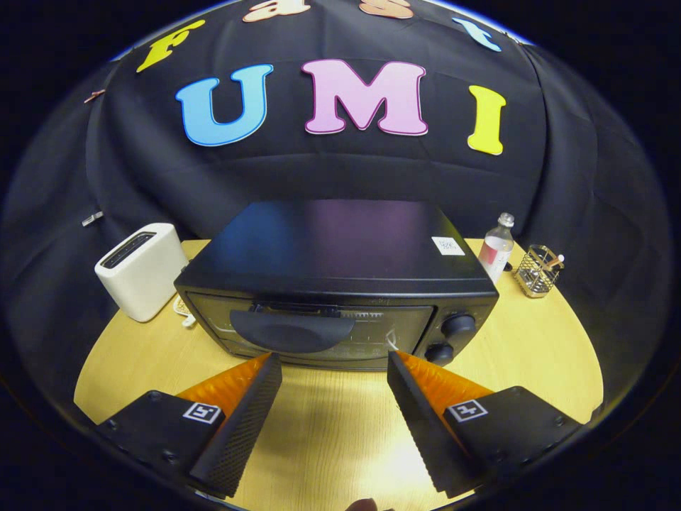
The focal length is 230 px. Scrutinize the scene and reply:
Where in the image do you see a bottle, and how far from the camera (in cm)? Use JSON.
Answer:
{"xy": [496, 248], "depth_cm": 35.6}

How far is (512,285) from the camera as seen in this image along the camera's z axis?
420 mm

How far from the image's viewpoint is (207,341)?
13.01 inches

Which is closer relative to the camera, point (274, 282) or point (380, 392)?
point (274, 282)

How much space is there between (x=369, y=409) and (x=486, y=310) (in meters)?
0.207

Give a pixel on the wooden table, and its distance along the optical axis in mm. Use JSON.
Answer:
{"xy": [327, 425], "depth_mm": 219}

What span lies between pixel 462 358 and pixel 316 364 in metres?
0.225

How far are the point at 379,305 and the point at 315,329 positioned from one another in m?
0.056

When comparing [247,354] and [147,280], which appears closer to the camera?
[247,354]

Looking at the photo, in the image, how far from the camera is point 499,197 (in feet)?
2.404

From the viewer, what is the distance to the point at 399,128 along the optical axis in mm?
606

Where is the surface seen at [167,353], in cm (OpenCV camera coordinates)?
(-31.2, 19.8, 29.4)

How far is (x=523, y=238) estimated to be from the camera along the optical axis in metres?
0.819

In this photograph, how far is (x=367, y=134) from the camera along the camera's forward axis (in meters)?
0.620

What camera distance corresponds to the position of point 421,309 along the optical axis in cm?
17.8

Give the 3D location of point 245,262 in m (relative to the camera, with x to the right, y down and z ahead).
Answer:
(-0.092, 0.008, 0.212)

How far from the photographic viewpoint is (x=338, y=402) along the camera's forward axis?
9.79 inches

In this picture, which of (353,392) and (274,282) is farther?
(353,392)

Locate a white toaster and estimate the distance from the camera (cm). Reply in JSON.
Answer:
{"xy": [141, 270], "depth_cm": 34.6}

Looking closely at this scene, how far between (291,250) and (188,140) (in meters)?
0.743
